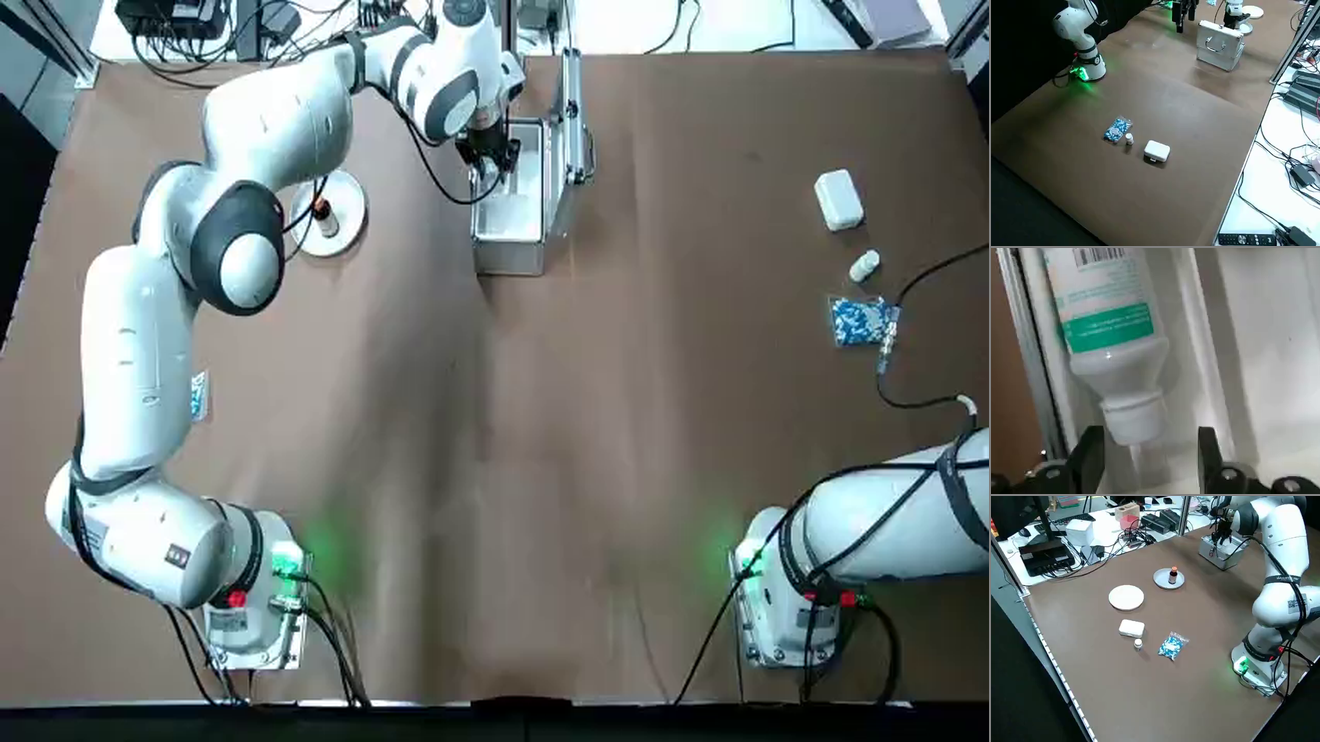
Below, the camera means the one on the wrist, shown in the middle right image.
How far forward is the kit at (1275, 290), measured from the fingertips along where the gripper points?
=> ~3.9 cm
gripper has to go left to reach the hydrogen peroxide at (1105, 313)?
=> yes
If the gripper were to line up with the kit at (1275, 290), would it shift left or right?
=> right
